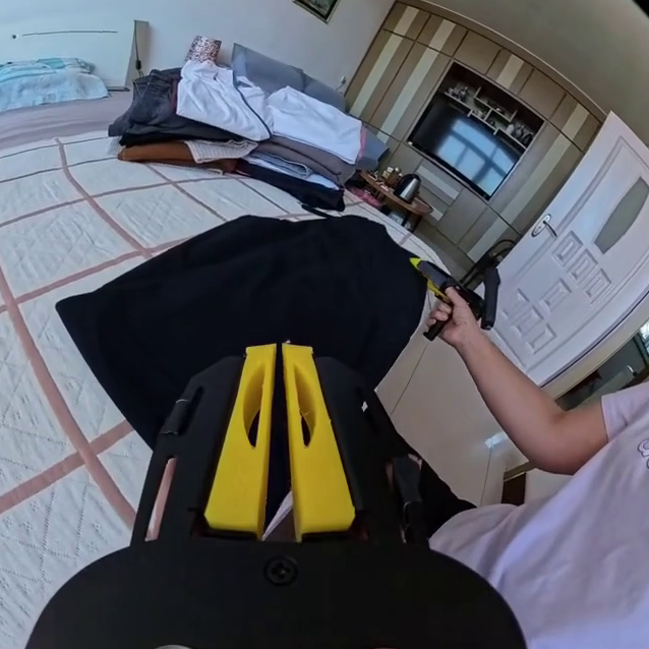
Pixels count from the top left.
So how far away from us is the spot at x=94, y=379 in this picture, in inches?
about 9.0 in
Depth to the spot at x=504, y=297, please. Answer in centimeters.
about 219.4 cm
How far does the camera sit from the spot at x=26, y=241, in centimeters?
about 27.7 cm
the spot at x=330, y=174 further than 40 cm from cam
yes
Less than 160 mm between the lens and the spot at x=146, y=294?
no
